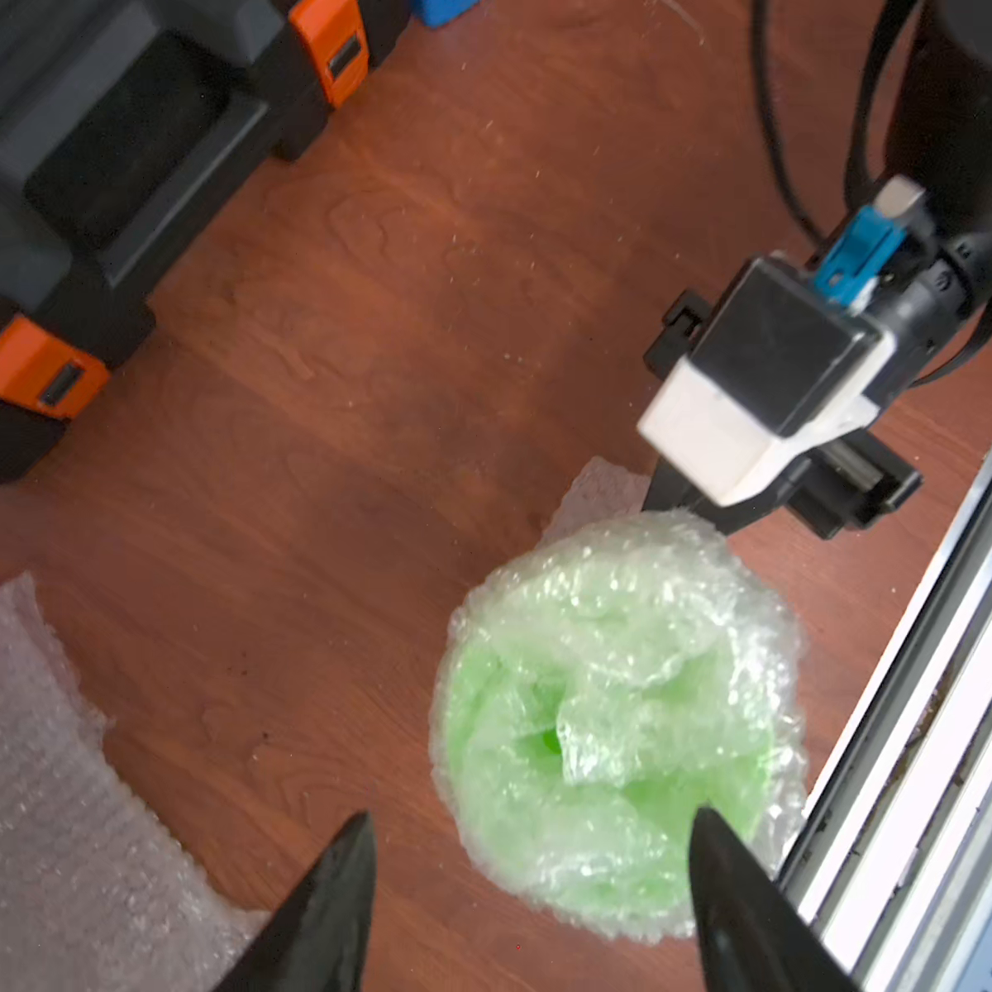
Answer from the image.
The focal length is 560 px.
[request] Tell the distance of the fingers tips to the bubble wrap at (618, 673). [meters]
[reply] 0.051 meters.
